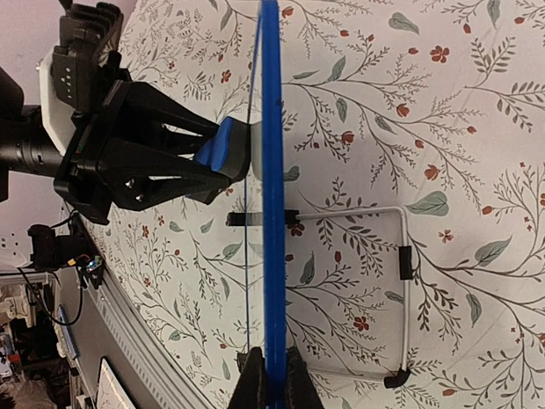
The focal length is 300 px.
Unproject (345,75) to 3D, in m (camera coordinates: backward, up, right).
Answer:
(-0.247, 0.116, 0.066)

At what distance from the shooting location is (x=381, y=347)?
22.3 cm

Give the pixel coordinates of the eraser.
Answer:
(219,150)

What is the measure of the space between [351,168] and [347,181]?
0.011 metres

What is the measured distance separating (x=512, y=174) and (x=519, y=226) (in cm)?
3.8

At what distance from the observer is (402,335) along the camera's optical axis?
21.4 cm

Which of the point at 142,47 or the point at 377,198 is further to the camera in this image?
the point at 142,47

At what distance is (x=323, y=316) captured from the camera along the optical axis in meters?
0.255

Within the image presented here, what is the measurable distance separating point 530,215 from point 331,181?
0.167 m

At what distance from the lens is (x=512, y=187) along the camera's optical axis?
16.9cm

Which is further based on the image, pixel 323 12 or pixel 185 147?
pixel 323 12

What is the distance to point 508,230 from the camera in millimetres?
171

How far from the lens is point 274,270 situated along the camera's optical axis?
0.075m

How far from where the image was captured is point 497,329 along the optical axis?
6.66 inches

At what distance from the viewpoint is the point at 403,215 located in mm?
218

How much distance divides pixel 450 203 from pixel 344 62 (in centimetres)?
15.4

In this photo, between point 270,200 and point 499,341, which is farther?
point 499,341

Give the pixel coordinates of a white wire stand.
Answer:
(402, 259)

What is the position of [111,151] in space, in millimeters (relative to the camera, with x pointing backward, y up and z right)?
(-155, 31, -93)
